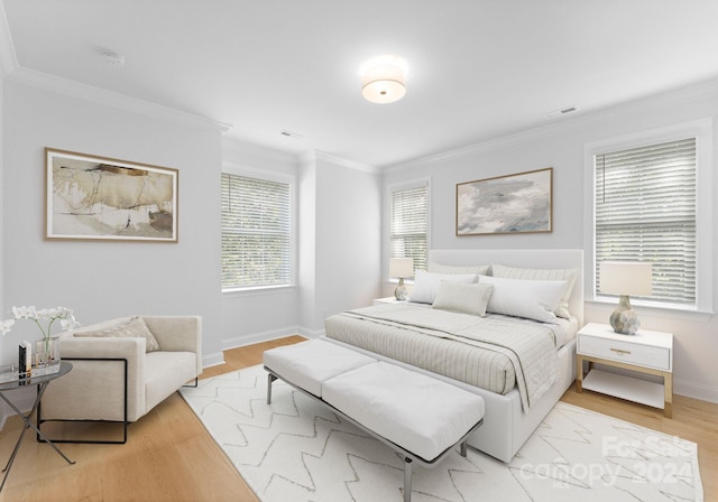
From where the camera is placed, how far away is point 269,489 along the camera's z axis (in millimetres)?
1795

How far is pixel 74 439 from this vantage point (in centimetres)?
222

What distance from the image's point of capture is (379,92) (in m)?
2.49

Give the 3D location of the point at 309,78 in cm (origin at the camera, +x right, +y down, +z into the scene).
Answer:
(-41, -140, 271)

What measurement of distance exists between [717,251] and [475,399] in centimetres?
263

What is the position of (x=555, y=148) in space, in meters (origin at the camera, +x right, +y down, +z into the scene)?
(2.19, -1.14, 3.71)

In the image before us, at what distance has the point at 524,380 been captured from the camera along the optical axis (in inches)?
84.6

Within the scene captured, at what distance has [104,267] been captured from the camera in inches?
118

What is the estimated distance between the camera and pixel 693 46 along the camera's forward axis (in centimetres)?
227

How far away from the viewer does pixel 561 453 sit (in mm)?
2109

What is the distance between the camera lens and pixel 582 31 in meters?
2.12

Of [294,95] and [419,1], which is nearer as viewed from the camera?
[419,1]

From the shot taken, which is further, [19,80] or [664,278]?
[664,278]

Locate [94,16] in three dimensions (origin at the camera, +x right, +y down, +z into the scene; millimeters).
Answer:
(-1584, -1409, 1999)

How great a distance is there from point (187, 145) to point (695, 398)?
5294 millimetres

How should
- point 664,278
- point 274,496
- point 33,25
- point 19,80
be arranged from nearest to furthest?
point 274,496 < point 33,25 < point 19,80 < point 664,278

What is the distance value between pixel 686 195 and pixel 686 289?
839 millimetres

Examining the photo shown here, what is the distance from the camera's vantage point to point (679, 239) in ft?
9.86

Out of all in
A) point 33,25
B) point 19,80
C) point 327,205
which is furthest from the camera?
point 327,205

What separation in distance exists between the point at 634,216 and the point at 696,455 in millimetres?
2050

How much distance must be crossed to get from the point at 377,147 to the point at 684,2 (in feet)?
10.1

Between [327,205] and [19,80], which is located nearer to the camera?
[19,80]

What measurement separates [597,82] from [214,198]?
379 cm
